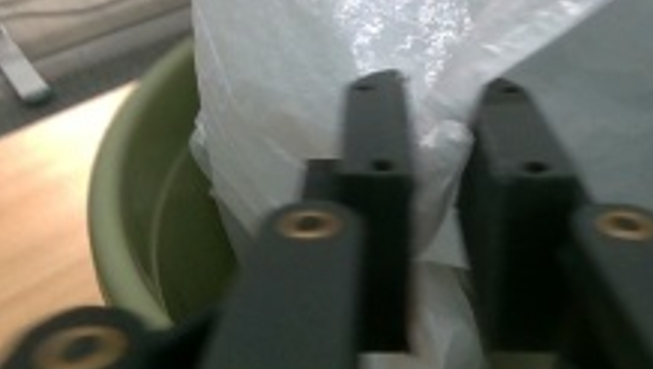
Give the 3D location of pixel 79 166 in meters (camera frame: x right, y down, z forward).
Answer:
(-0.182, -0.014, 0.502)

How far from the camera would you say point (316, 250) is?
73 millimetres

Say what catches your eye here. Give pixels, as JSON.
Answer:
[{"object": "white film", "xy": [438, 148]}]

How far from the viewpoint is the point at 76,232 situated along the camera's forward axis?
1.482 ft

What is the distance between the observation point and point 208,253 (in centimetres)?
23.9

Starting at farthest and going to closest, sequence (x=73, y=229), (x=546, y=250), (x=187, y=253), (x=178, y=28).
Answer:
(x=178, y=28)
(x=73, y=229)
(x=187, y=253)
(x=546, y=250)

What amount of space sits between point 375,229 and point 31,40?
2038mm

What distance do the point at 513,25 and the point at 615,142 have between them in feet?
0.19

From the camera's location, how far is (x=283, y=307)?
66 millimetres

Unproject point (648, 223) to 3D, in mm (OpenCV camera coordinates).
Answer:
(38, 5, 73)

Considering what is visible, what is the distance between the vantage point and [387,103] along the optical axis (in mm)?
101

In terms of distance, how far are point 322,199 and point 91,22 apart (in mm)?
2046

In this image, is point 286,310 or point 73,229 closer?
point 286,310

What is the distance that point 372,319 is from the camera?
90 millimetres

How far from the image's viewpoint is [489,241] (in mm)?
87

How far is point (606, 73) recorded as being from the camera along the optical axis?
0.483 feet

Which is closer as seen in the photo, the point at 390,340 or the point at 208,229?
the point at 390,340

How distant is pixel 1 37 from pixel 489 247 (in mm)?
1990
